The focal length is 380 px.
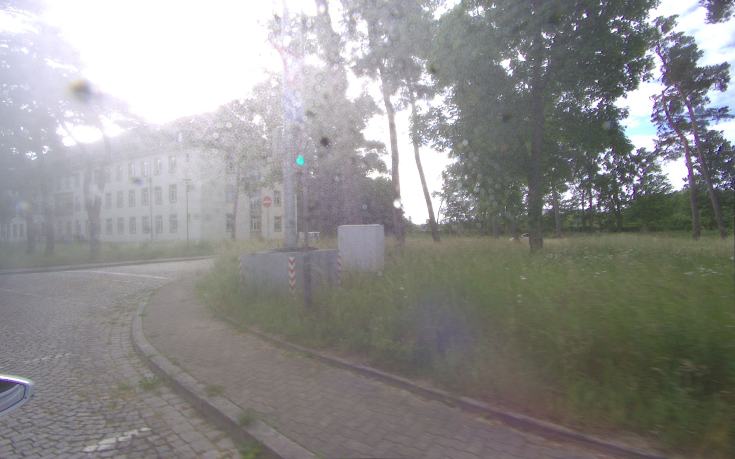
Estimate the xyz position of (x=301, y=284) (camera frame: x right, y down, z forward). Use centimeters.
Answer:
(-115, 81, 651)

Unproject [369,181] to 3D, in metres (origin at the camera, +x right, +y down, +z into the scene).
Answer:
(0.10, -3.61, 25.40)

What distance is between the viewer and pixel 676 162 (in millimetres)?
44922

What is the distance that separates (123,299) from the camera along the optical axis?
32.3 ft

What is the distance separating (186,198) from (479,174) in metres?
38.3

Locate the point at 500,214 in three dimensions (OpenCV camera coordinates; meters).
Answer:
(6.79, -1.09, 19.25)

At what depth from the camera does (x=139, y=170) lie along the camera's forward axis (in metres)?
49.7

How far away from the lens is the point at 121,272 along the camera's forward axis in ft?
54.2

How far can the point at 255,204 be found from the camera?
1989 inches

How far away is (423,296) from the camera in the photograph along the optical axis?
207 inches

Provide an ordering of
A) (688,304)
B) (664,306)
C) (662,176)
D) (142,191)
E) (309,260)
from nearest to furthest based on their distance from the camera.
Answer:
(664,306) → (688,304) → (309,260) → (142,191) → (662,176)

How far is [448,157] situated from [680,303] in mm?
19245

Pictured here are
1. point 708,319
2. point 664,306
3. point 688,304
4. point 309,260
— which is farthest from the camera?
point 309,260

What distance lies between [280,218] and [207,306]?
48.2m

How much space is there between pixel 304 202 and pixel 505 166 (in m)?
13.2

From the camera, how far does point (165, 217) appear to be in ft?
154

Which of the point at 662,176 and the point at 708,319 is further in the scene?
the point at 662,176

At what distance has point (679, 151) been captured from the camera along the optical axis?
4300 cm

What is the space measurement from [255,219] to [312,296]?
47.5m

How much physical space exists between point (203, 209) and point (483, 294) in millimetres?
44434

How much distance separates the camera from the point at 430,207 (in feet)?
105

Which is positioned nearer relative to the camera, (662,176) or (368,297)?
(368,297)
